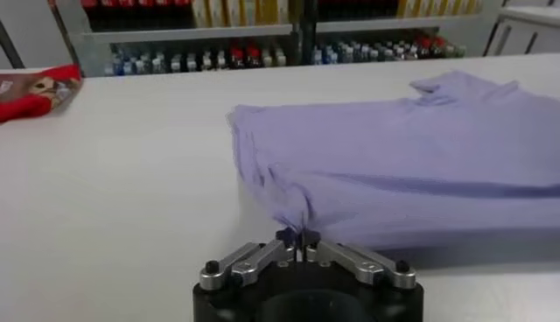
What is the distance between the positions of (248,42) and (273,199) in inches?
53.82

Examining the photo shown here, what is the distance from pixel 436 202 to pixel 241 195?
202 millimetres

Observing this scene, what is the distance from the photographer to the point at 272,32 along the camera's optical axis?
129.1 centimetres

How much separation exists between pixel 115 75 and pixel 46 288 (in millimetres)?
1283

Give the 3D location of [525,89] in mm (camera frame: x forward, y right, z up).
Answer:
(559, 478, 146)

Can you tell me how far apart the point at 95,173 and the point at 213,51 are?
1.262m

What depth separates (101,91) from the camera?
0.524 meters

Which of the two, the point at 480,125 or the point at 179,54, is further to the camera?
the point at 179,54

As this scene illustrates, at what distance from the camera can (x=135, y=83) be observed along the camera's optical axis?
0.557 meters

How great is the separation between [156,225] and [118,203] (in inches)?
2.24

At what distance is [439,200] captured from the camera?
0.289m

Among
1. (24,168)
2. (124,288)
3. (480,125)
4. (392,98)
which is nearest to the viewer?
(124,288)

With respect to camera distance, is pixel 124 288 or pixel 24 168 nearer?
pixel 124 288

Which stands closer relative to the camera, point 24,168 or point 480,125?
point 24,168

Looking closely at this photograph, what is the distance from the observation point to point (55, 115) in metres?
0.447

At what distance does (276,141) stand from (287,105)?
4.99 inches

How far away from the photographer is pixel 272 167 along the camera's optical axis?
0.329 m

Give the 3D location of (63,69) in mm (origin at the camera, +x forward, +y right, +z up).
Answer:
(552, -426, 183)

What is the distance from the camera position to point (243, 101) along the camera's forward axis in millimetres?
501

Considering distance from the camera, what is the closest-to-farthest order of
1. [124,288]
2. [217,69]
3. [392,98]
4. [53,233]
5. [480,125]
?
[124,288] → [53,233] → [480,125] → [392,98] → [217,69]

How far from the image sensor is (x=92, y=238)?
269mm

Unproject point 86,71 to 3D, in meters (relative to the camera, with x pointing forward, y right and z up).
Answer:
(1.169, -0.808, 0.380)

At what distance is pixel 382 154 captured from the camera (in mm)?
359
